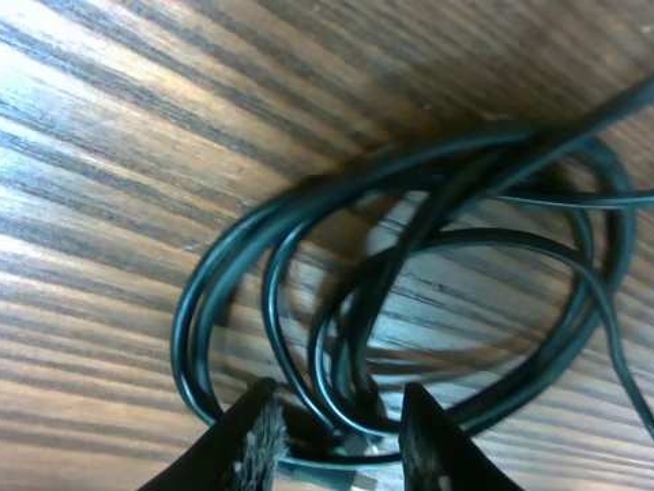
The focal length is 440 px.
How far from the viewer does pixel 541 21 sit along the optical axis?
7.4 centimetres

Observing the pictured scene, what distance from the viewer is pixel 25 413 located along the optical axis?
10.6cm

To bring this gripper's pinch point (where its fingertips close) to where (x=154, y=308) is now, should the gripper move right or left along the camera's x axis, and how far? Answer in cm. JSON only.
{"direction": "left", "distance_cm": 4.0}

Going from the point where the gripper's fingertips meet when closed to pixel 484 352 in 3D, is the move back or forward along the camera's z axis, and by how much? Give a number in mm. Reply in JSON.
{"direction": "forward", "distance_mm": 28}

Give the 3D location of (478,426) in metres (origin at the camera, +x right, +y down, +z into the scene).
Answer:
(0.045, 0.054, 0.129)

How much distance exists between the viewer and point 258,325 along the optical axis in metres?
0.10

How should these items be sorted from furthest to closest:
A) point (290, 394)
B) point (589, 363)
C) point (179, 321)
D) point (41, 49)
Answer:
point (589, 363) > point (290, 394) > point (179, 321) > point (41, 49)

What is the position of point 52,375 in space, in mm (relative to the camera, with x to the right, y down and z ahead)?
(-61, 29, 101)

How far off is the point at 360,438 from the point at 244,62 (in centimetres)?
10.3

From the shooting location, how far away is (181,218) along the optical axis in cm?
8.4

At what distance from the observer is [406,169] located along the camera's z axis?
0.274 feet

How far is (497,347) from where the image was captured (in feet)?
0.40

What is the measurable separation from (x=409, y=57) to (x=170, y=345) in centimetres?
7.5

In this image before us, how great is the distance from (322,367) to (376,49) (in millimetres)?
72

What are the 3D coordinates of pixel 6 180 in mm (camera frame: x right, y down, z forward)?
(-53, -11, 75)

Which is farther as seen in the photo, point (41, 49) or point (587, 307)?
point (587, 307)

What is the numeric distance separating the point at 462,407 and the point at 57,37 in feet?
0.42

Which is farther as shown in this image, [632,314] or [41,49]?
[632,314]

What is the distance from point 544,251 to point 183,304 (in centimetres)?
8.1

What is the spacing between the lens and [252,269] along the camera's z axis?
0.09m

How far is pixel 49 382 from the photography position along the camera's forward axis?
0.10 m

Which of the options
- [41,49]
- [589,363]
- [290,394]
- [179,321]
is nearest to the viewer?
[41,49]

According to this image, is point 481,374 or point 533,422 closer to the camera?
point 481,374

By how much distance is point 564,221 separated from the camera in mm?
101

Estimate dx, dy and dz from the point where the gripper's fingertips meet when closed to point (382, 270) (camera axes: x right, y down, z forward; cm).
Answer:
(0.9, -2.9, 0.0)

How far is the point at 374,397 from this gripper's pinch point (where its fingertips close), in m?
0.03

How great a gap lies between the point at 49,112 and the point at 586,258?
0.12 meters
